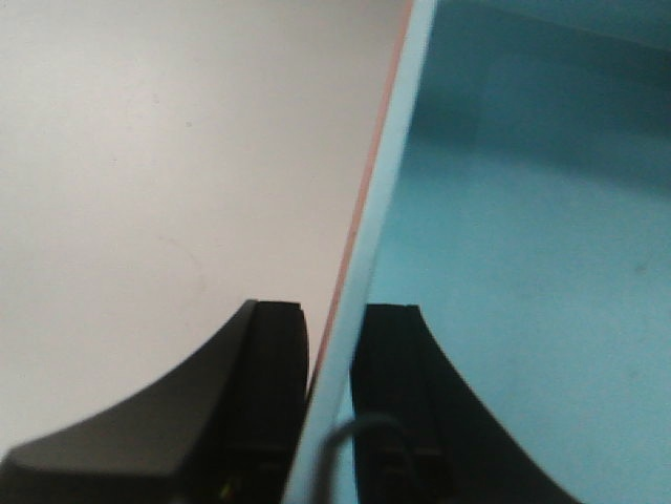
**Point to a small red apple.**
No small red apple in view.

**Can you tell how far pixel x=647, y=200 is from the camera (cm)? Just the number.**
20.2

